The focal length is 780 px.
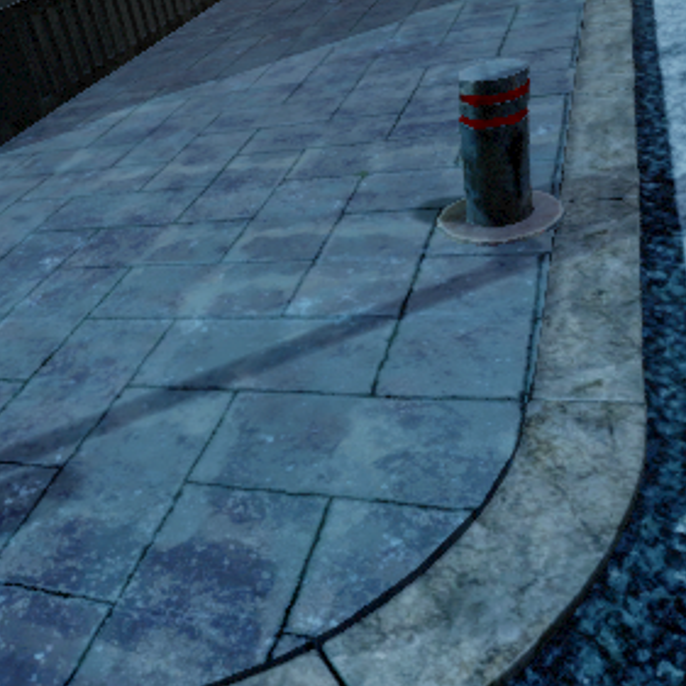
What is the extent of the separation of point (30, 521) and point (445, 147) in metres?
2.64

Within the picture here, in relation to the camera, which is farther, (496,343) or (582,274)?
(582,274)

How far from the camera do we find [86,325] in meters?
2.94

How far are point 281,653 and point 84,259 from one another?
239cm

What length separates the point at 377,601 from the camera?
5.59 feet

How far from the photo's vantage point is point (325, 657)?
1.64 m

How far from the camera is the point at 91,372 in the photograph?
2645 mm

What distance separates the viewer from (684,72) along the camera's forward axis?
4326 mm

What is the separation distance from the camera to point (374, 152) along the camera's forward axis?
3.96 metres

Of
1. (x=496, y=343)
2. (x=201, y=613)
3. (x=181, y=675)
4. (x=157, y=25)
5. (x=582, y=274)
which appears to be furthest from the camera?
(x=157, y=25)

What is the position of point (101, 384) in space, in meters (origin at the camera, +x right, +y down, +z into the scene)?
(-0.83, 0.14, 2.57)

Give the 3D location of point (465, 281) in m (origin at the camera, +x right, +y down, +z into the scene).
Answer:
(0.39, -0.20, 2.76)

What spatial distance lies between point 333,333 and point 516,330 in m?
0.57

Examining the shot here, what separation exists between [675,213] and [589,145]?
68 cm

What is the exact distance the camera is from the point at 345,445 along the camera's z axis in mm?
2132

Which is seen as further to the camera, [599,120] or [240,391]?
[599,120]

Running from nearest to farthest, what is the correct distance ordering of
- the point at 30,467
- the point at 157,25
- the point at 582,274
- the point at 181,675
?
the point at 181,675 < the point at 30,467 < the point at 582,274 < the point at 157,25

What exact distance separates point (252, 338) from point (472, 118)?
3.55 ft

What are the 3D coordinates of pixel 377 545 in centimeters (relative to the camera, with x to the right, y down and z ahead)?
(7, 47, 182)

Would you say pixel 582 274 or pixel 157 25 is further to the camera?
pixel 157 25

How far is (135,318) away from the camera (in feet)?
9.59

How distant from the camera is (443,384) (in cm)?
230

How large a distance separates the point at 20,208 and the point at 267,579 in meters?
3.24
